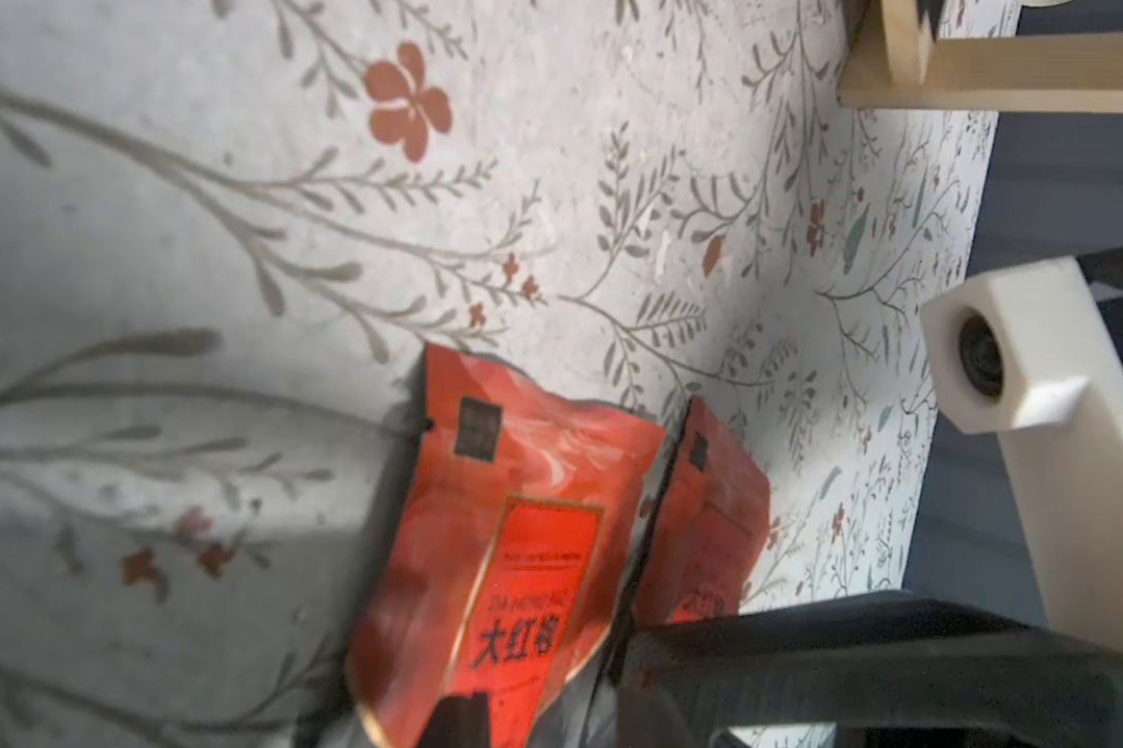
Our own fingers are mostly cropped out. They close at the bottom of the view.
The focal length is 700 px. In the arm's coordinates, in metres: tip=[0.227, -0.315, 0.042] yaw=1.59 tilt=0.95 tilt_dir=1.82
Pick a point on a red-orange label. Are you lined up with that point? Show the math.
Red-orange label: at (520, 612)
Where the gripper would land if lowered straight down: (425, 655)
Gap right in the image ~ 0.023 m
Gap up in the image ~ -0.006 m (as if seen from straight overhead; perspective puts the point's pixel above the landing spot)
Image right, in the arm's axes = (cos(yaw), sin(yaw)) = (cos(1.59), sin(1.59)) = (-0.019, 1.000)
Image up, in the arm's axes = (-sin(yaw), cos(yaw)) = (-1.000, -0.019)
Move = gap right * image right + gap up * image up = 0.023 * (-0.019, 1.000) + (-0.006) * (-1.000, -0.019) = (0.006, 0.023) m
Target = tip + move = (0.227, -0.315) + (0.006, 0.023) = (0.233, -0.292) m
Length of the move = sqrt(0.006**2 + 0.023**2) = 0.024 m
Lined up (within 0.02 m)? 0.024 >= 0.02, so no
